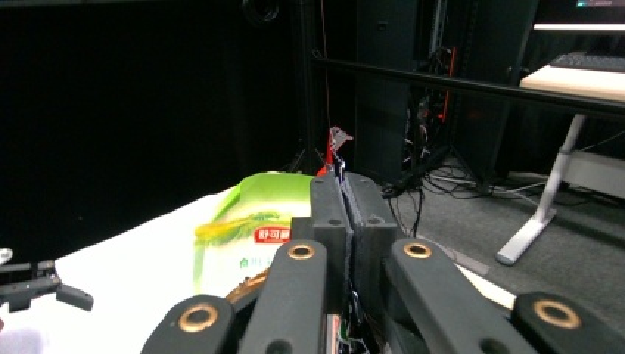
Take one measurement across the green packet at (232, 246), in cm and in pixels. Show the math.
True span ≈ 13.9 cm
Opposite edges: (194, 288), (299, 174)
Span in pixels = √((299 - 194)² + (288 - 174)²) = 155 px
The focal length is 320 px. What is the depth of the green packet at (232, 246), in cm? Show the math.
Distance = focal length · true span / span in pixels = 320 · 13.9 / 155 = 28.7 cm
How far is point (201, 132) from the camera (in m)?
1.294
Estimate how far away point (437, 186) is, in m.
1.833
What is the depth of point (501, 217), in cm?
156.4
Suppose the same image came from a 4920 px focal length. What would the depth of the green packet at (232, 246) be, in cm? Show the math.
Distance = focal length · true span / span in pixels = 4920 · 13.9 / 155 = 441.2 cm
